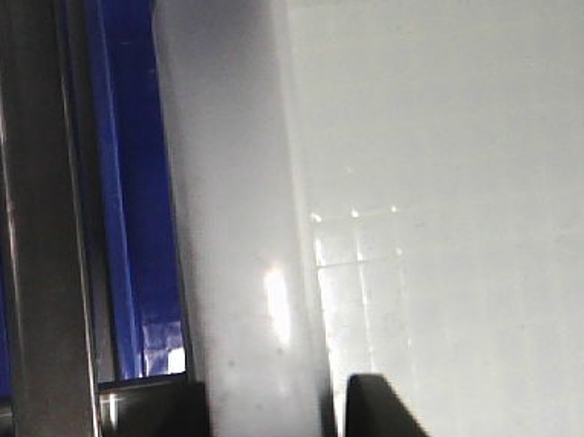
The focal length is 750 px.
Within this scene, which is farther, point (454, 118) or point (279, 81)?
point (454, 118)

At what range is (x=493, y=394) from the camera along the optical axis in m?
0.318

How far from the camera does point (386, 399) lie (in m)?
0.108

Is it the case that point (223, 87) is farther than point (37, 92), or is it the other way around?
point (37, 92)

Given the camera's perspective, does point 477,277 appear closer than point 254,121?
No

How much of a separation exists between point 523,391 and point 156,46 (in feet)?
0.874

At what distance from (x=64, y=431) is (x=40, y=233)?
9.0cm

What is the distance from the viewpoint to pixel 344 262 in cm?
31.2

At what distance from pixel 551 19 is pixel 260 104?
10.57 inches

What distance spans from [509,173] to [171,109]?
9.88 inches

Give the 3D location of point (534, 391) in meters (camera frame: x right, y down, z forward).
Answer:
(0.103, 0.074, 0.321)

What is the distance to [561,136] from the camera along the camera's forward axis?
0.329m

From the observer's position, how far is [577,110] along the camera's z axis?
0.331 meters

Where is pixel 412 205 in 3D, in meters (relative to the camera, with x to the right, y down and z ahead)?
(0.050, -0.005, 0.317)

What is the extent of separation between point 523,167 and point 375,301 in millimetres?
87

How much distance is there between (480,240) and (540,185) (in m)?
0.036

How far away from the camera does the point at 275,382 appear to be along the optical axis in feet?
0.309

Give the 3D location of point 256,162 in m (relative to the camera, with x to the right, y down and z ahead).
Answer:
(-0.005, -0.007, 0.097)

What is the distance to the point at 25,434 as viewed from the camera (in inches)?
12.95

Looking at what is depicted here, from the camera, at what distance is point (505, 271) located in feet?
1.058

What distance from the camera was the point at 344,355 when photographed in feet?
1.007
